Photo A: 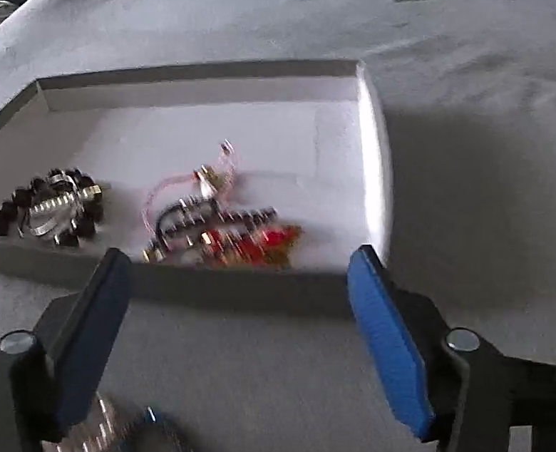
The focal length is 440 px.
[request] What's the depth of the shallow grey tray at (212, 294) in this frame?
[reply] Roughly 19.9 centimeters.
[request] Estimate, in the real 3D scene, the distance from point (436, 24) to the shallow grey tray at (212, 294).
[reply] Roughly 41.3 centimeters.
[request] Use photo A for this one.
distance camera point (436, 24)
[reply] Roughly 44.2 centimeters.
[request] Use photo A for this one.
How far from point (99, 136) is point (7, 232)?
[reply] Roughly 11.5 centimeters.
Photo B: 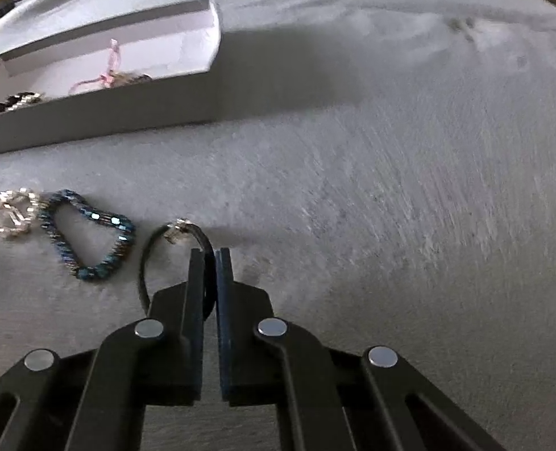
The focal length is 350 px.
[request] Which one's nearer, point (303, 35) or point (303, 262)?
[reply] Point (303, 262).
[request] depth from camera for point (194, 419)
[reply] Roughly 10.5 centimeters.
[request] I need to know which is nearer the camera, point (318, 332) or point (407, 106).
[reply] Point (318, 332).
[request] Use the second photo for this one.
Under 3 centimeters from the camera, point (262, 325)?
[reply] No.
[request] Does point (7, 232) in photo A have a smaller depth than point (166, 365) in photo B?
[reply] No.
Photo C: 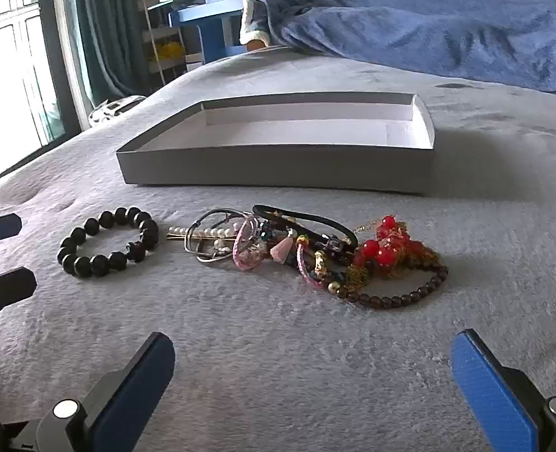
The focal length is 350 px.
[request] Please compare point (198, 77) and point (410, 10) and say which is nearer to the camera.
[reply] Point (198, 77).
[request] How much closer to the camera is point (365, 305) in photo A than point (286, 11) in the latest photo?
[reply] 95.8 centimeters.
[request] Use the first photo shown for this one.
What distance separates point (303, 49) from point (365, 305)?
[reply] Roughly 36.5 centimeters.
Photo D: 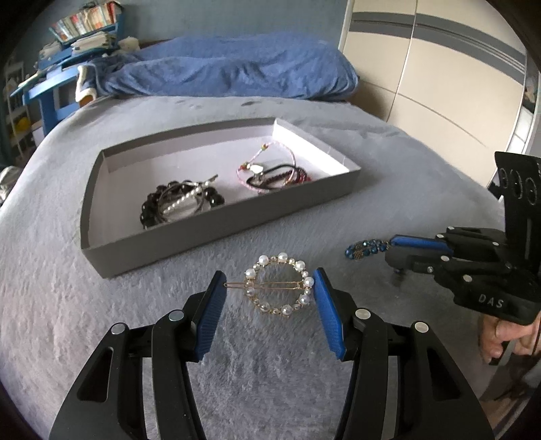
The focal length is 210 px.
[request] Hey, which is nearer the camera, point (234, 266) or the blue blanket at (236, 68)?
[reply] Point (234, 266).
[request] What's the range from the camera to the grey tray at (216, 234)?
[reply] Roughly 16.1 centimeters.
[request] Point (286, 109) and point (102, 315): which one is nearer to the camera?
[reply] Point (102, 315).
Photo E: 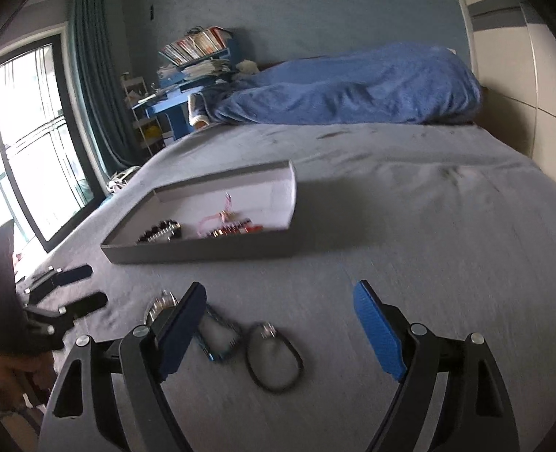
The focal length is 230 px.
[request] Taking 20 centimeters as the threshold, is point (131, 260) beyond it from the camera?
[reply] Yes.
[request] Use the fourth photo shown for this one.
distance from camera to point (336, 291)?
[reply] Roughly 9.4 centimeters.
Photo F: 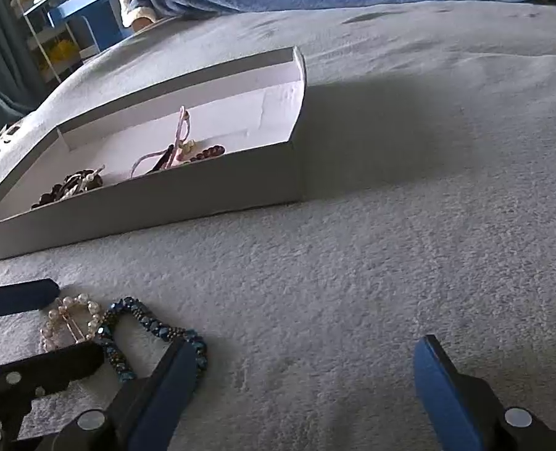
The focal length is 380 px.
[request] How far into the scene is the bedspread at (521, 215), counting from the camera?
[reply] Roughly 15.6 centimeters.
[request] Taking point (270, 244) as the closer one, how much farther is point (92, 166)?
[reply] Roughly 15.0 centimeters.
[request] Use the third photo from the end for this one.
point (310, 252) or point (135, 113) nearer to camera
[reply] Point (310, 252).
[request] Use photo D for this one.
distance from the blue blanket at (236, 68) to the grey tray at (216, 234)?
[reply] Roughly 90.7 centimeters.
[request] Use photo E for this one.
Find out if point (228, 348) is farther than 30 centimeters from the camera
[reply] No.
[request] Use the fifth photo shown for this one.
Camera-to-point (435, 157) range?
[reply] Roughly 38.9 centimeters.
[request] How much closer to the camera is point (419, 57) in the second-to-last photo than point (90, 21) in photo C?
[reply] 94.6 centimeters.
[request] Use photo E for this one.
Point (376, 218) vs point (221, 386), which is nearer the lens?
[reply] Point (221, 386).
